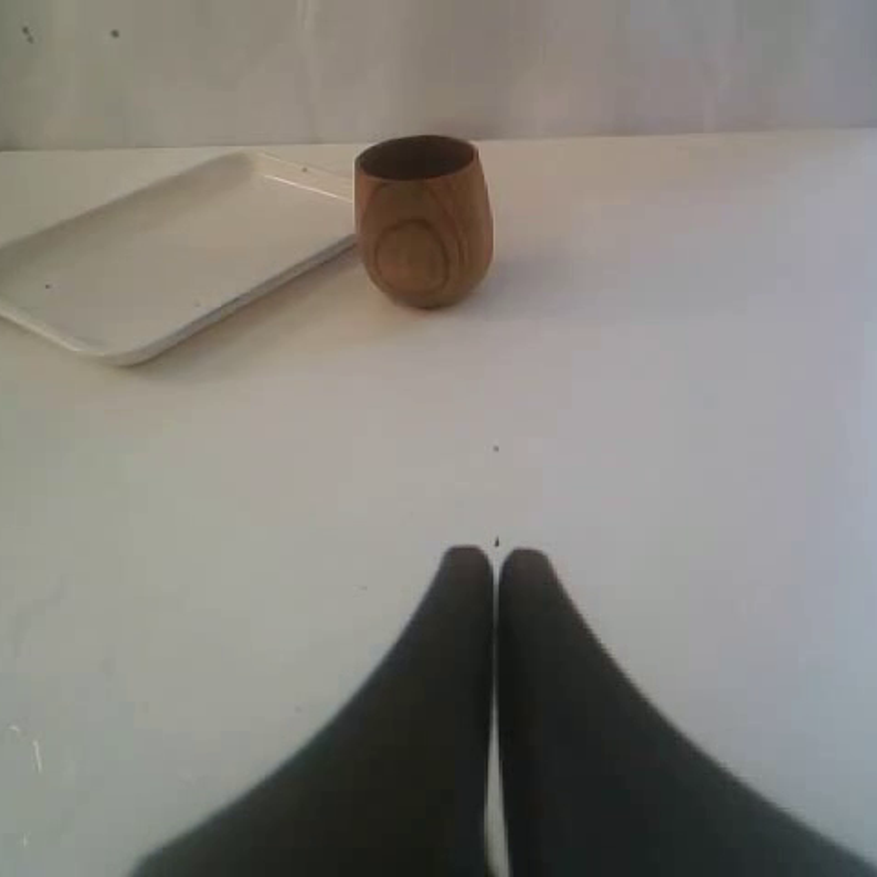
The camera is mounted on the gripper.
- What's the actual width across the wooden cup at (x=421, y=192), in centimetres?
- roughly 6.9 cm
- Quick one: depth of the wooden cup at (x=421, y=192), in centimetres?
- roughly 43.4 cm
